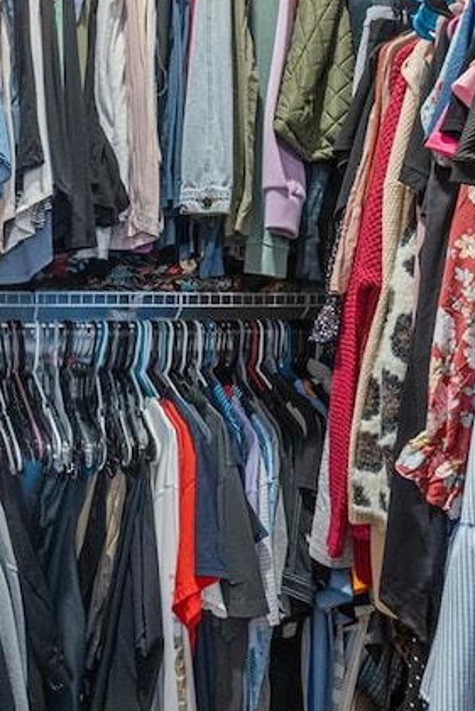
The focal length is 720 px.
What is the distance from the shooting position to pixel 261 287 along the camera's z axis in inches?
71.8

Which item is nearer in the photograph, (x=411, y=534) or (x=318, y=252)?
(x=411, y=534)

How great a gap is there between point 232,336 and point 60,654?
0.82 metres

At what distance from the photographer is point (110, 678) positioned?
1.49 m

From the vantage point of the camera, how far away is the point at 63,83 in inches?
49.9

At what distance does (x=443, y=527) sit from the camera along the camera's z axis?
116 centimetres

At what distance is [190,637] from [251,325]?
73 centimetres

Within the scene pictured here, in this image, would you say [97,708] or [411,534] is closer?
[411,534]

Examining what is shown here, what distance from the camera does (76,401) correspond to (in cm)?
159

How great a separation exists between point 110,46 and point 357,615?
135 centimetres

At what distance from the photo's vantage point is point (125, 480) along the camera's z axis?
4.89ft

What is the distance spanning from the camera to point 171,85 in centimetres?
144

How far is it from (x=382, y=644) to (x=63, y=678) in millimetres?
714

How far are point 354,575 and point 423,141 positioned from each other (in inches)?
31.7

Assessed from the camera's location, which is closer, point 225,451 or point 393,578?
point 393,578

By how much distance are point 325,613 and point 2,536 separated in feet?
2.56

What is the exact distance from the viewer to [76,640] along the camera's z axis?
4.88 feet

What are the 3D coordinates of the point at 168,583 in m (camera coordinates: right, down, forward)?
(-0.15, 0.45, 1.48)

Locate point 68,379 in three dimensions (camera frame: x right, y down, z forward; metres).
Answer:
(-0.39, 0.05, 1.62)

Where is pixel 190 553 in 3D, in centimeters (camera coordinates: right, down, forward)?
(-10, 38, 148)

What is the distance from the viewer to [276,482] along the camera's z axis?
1.60m
